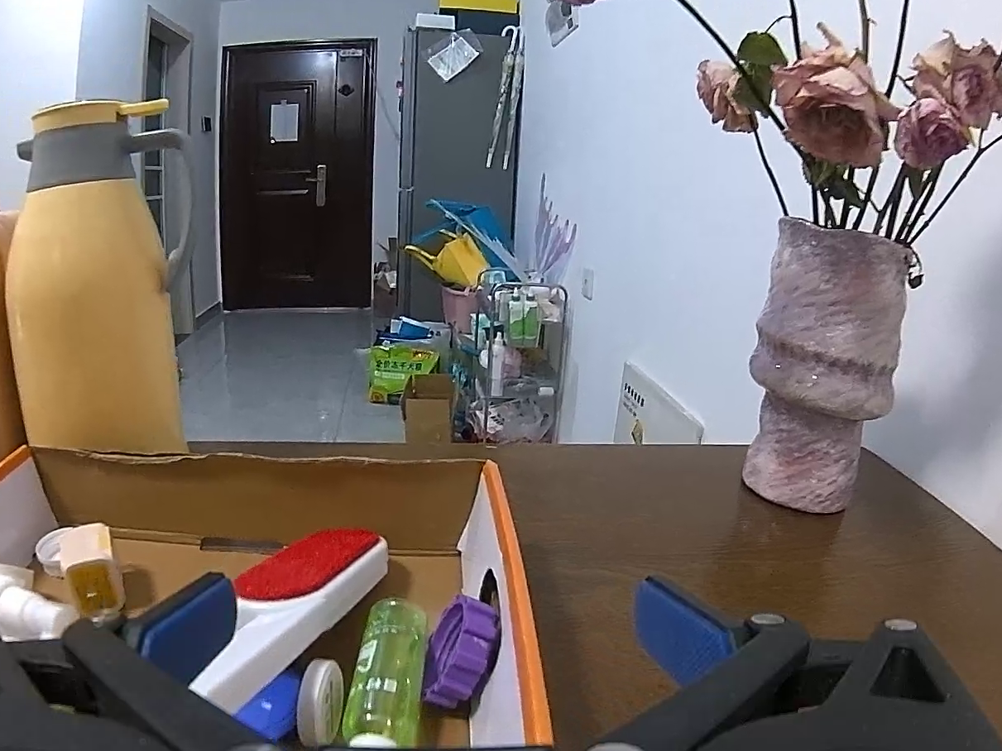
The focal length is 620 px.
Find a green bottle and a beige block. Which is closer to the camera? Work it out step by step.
Green bottle: pixel (385, 670), depth ≈ 25.7 cm
Beige block: pixel (88, 565), depth ≈ 29.9 cm
Depths: 25.7 < 29.9
Closer to the camera: green bottle
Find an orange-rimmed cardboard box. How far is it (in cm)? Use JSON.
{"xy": [505, 540], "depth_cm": 29.1}
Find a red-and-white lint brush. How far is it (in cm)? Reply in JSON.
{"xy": [302, 590], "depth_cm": 26.8}
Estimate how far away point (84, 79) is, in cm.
203.6
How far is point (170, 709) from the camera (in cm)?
6.4
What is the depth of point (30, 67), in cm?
188.6
